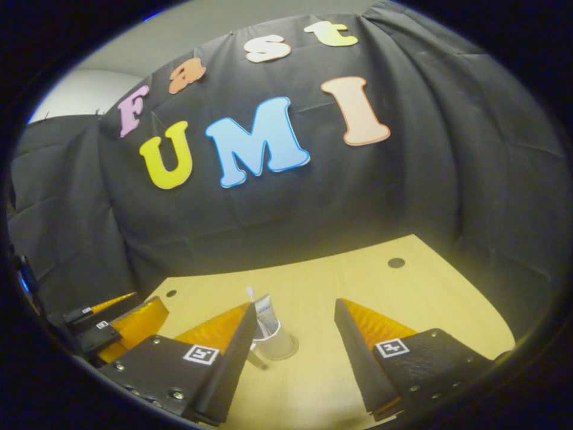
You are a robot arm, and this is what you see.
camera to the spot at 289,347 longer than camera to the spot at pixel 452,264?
no

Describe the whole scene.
A fisheye view looks over a light wooden table with a cup holding a few slim items on it. Two gripper fingers with orange parts and black-and-white markers reach in from the bottom, and part of another similar gripper shows at the left. Behind the table, a black cloth hangs with colorful letters spelling "Fast UMI".

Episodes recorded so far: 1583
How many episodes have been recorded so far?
1583 episodes

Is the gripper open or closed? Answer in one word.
Open

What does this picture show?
It shows an orange and black gripper in front of a cup on a wooden table, with colorful letters on a black cloth behind it.

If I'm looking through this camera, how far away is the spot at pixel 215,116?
approx. 62.4 centimeters

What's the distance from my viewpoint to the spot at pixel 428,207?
approx. 59.9 centimeters

